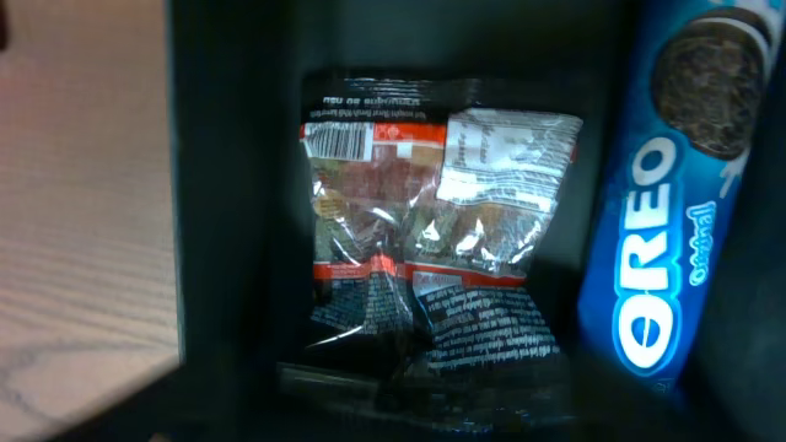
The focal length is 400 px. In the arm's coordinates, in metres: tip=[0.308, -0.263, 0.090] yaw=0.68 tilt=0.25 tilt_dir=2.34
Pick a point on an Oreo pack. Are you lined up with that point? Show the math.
Oreo pack: pixel (703, 60)
Where the gripper would land: (397, 267)
Error right in the image ≈ 0.097 m
Error up in the image ≈ 0.077 m
Image right, in the arm's axes = (cos(yaw), sin(yaw)) = (cos(0.68), sin(0.68)) = (0.778, 0.629)
Image up, in the arm's axes = (-sin(yaw), cos(yaw)) = (-0.629, 0.778)
Move = error right × image right + error up × image up = 0.097 × (0.778, 0.629) + 0.077 × (-0.629, 0.778) = (0.027, 0.121) m
New position = tip + move = (0.308, -0.263) + (0.027, 0.121) = (0.335, -0.142) m
Length of the move = √(0.027² + 0.121²) = 0.124 m
Lined up (within 0.02 m)? 0.124 ≥ 0.02, so no
